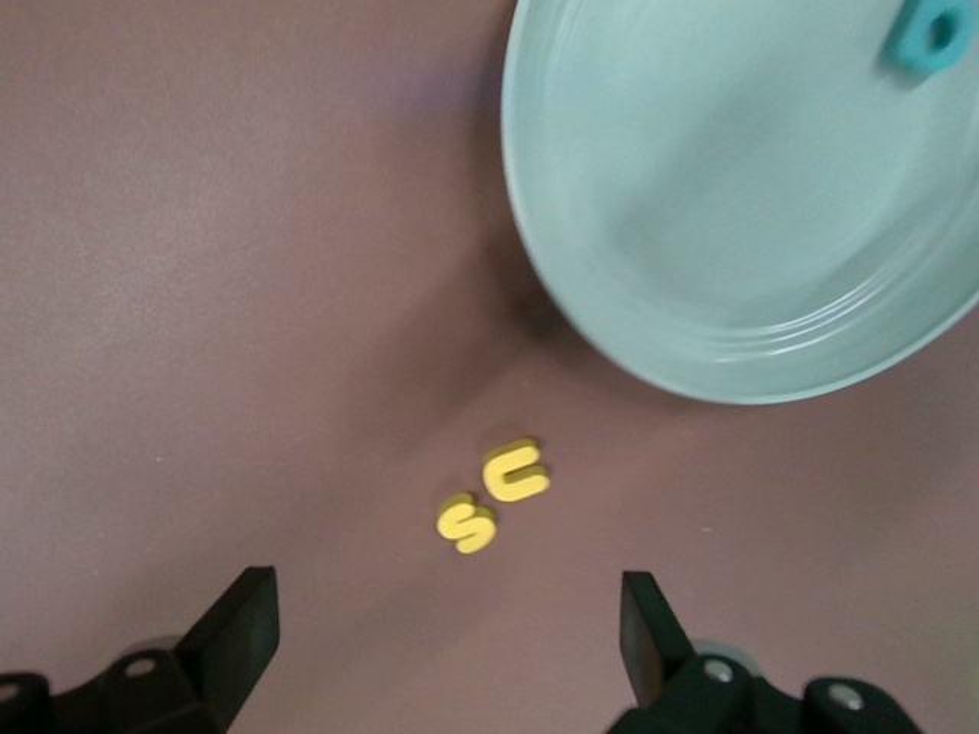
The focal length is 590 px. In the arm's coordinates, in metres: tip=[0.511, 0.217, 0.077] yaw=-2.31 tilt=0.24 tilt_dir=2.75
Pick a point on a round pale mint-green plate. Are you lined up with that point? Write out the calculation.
Round pale mint-green plate: pixel (745, 198)
Where the gripper would land: (447, 445)
Offset right in the image ≈ 0.112 m
Offset up in the image ≈ 0.097 m
Image right, in the arm's axes = (cos(yaw), sin(yaw)) = (cos(-2.31), sin(-2.31)) = (-0.674, -0.739)
Image up, in the arm's axes = (-sin(yaw), cos(yaw)) = (0.739, -0.674)
Move = offset right × image right + offset up × image up = 0.112 × (-0.674, -0.739) + 0.097 × (0.739, -0.674) = (-0.004, -0.148) m
Goal = tip + move = (0.511, 0.217) + (-0.004, -0.148) = (0.507, 0.069) m
Length of the move = √((-0.004)² + (-0.148)²) = 0.148 m
Lined up (within 0.02 m)? 0.148 ≥ 0.02, so no
